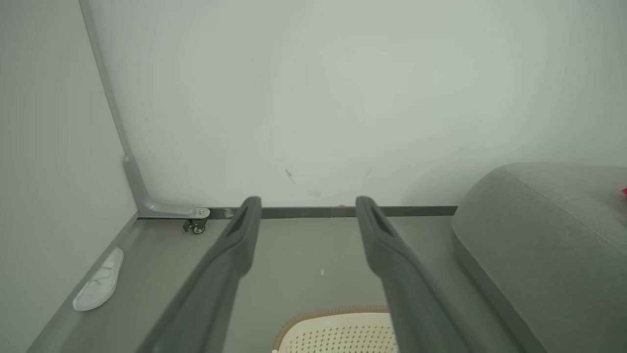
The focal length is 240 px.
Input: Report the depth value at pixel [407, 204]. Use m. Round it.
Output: 0.84 m
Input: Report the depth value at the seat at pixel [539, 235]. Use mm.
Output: 427 mm
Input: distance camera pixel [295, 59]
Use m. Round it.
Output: 0.56 m
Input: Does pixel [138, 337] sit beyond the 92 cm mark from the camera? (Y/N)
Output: N
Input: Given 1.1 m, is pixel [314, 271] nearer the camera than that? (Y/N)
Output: Y
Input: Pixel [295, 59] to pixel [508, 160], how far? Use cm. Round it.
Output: 76 cm
